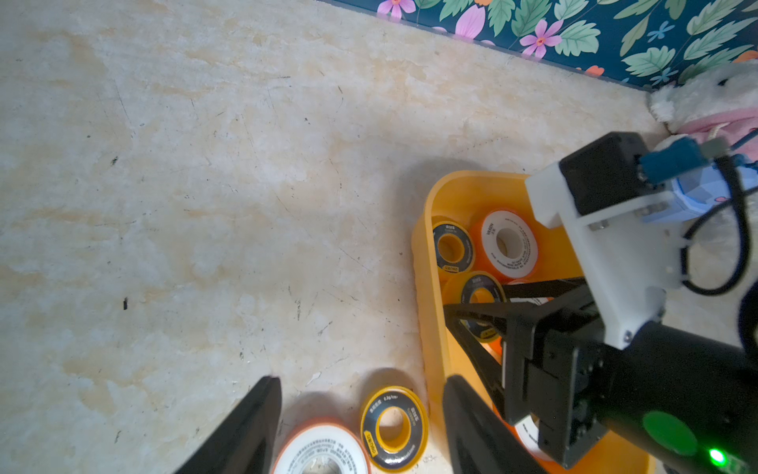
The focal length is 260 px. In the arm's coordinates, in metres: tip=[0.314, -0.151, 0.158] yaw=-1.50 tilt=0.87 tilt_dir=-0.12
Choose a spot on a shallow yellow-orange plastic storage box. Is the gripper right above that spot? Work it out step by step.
Shallow yellow-orange plastic storage box: pixel (467, 193)
Spot straight below the gripper: (332, 366)
Error right in the picture ≈ 0.119 m
Error up in the picture ≈ 0.144 m
Picture right, in the arm's axes = (cos(yaw), sin(yaw)) = (cos(-1.50), sin(-1.50)) = (0.071, -0.997)
Picture up, in the arm's axes = (-sin(yaw), cos(yaw)) = (0.997, 0.071)
Move = error right * picture right + error up * picture up = 0.119 * (0.071, -0.997) + 0.144 * (0.997, 0.071) = (0.152, -0.108) m
Goal = tip + move = (0.314, -0.151) + (0.152, -0.108) = (0.466, -0.259) m
Length of the move = sqrt(0.152^2 + (-0.108)^2) = 0.186 m
Lined up (within 0.02 m)? 0.186 >= 0.02, so no
